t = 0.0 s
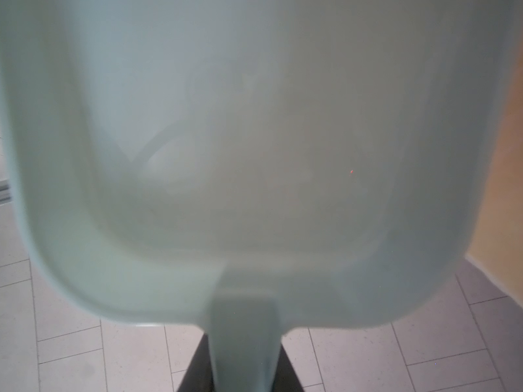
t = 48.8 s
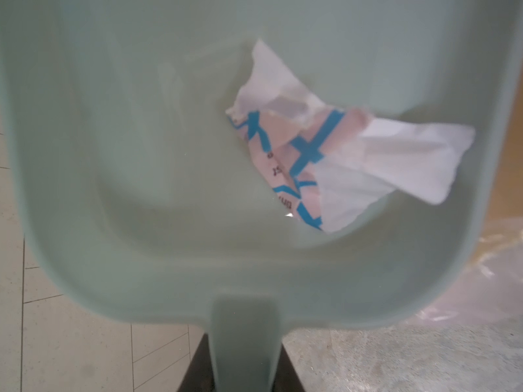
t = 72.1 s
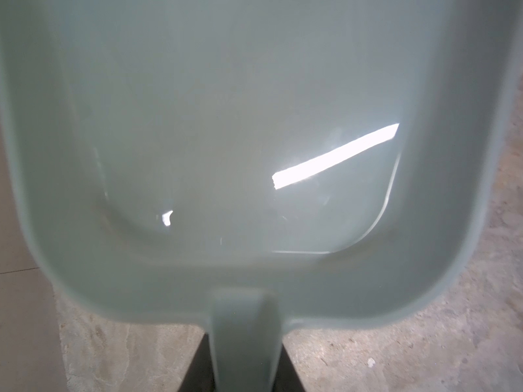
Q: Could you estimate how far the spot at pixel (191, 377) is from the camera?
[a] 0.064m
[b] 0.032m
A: [a]
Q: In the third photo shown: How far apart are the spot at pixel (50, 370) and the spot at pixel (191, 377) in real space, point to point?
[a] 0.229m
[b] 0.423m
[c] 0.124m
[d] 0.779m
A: [b]
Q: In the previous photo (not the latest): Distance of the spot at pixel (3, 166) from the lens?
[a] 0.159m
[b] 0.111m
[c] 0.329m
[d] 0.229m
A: [d]
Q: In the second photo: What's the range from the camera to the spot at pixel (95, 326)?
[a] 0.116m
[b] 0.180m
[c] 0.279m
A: [c]
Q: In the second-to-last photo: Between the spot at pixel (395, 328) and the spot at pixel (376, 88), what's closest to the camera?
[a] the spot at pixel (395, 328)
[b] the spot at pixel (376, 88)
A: [b]
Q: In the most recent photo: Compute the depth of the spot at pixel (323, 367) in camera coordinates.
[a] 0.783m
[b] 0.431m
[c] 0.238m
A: [c]
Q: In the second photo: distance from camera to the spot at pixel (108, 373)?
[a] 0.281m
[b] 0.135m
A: [a]
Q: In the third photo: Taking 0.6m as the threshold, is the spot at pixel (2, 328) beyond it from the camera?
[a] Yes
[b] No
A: [b]
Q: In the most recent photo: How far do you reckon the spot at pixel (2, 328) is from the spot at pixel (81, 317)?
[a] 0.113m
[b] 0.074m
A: [a]
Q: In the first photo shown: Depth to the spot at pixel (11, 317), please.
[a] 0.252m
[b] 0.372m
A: [b]
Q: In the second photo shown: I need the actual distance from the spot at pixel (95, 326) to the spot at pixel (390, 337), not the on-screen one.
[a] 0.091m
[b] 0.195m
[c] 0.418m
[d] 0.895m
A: [c]
